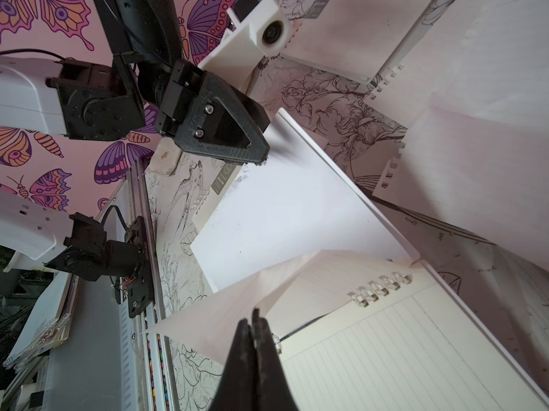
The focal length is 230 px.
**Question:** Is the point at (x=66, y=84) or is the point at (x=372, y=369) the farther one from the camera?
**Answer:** point at (x=66, y=84)

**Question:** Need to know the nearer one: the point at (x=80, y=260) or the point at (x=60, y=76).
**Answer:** point at (x=60, y=76)

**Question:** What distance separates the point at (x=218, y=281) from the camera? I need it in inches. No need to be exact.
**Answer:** 11

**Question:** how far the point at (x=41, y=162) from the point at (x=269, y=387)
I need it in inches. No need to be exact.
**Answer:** 30

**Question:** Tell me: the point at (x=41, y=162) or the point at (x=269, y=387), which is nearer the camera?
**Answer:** point at (x=269, y=387)

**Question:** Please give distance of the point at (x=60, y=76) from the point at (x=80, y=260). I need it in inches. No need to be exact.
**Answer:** 11

